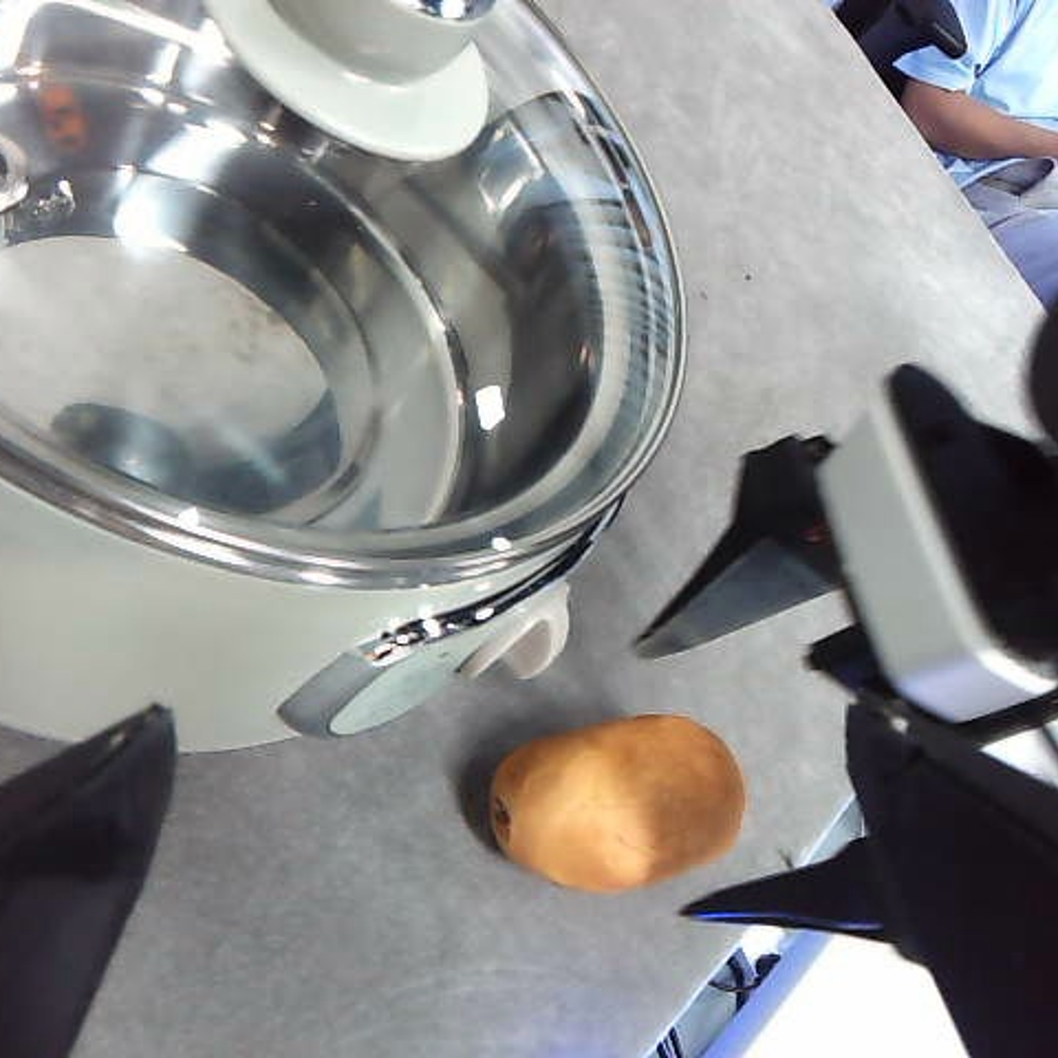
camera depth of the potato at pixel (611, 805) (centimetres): 33.0
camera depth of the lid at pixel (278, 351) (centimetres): 37.2
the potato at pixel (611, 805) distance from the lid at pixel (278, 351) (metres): 0.202
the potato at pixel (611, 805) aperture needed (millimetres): 53
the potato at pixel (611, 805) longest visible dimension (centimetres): 9.2
